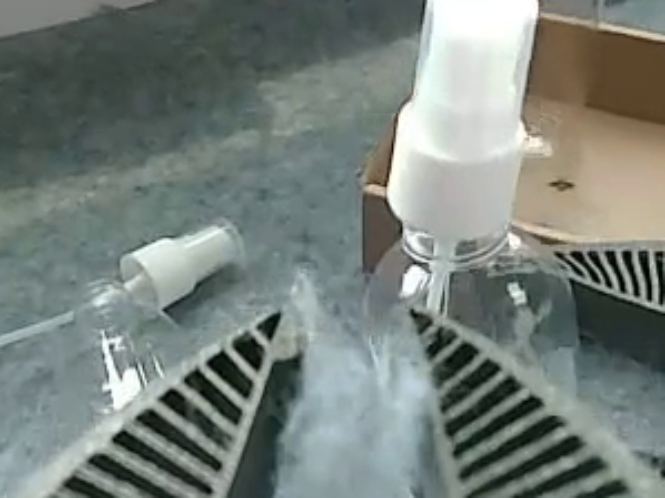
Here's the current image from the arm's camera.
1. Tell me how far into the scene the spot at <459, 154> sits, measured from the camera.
~6.5 inches
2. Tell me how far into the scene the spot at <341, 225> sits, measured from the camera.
~15.5 inches
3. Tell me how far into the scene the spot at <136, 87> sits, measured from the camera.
~18.4 inches
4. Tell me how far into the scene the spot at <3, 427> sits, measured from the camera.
~12.7 inches
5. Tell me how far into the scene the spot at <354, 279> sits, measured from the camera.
~14.6 inches
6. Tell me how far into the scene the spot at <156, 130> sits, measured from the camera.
~17.5 inches
